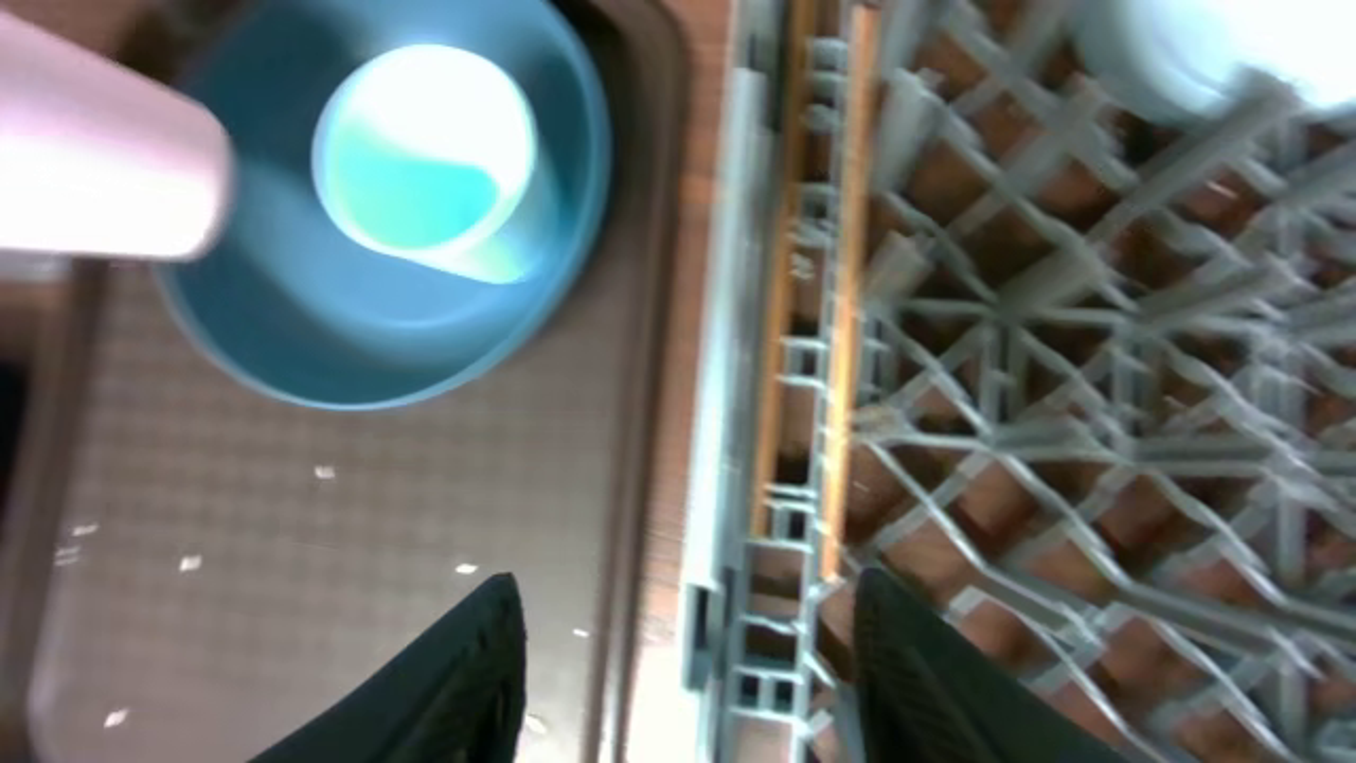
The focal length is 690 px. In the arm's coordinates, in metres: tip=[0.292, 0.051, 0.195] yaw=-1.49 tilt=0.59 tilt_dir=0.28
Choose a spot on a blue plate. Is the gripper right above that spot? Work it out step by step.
Blue plate: at (350, 329)
Going straight down, the gripper lands at: (720, 553)
Offset right in the picture: about -0.180 m
Offset up in the picture: about 0.091 m
Picture right, in the arm's axes = (cos(yaw), sin(yaw)) = (cos(-1.49), sin(-1.49)) = (0.081, -0.997)
Picture up, in the arm's axes = (-sin(yaw), cos(yaw)) = (0.997, 0.081)
Move = offset right * picture right + offset up * picture up = -0.180 * (0.081, -0.997) + 0.091 * (0.997, 0.081) = (0.076, 0.187) m
New position = tip + move = (0.292, 0.051) + (0.076, 0.187) = (0.368, 0.238) m
Distance to move = sqrt(0.076^2 + 0.187^2) = 0.202 m
Lined up (within 0.02 m)? 0.202 >= 0.02, so no
